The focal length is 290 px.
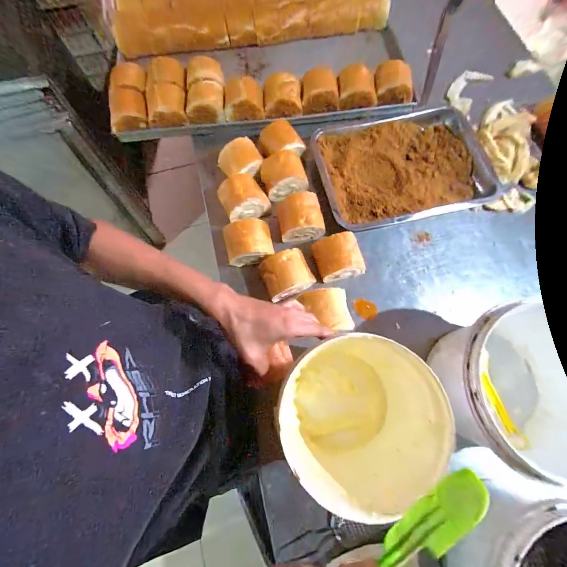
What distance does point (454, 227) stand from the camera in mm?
604

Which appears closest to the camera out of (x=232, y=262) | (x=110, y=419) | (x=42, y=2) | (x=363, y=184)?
(x=110, y=419)

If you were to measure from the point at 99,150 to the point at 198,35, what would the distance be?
53.7cm

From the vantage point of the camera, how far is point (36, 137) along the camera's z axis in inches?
37.49

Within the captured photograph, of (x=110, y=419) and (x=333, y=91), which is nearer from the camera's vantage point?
(x=110, y=419)

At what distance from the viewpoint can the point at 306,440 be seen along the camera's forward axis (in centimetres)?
47.3

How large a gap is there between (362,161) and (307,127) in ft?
0.572

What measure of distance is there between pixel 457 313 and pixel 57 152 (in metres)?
1.303

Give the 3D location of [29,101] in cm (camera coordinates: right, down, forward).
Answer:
(-81.3, -58.2, 91.7)

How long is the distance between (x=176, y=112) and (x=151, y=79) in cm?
9.6

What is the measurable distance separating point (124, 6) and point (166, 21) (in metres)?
0.129

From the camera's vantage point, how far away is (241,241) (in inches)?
20.73

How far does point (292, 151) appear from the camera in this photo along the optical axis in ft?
1.941

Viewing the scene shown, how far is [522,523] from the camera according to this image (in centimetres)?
32.6

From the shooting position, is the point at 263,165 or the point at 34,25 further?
the point at 34,25

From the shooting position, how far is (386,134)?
0.632 metres

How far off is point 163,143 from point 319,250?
61.12 inches

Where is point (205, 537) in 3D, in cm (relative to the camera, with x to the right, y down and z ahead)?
(-32.5, 106.3, 119.7)

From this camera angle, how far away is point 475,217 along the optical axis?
614mm

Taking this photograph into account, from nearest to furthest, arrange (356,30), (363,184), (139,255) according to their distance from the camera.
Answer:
(139,255), (363,184), (356,30)

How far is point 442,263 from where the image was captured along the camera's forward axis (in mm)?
586

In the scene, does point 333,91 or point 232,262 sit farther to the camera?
point 333,91

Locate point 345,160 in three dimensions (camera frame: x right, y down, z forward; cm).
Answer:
(13.5, -26.8, 62.4)
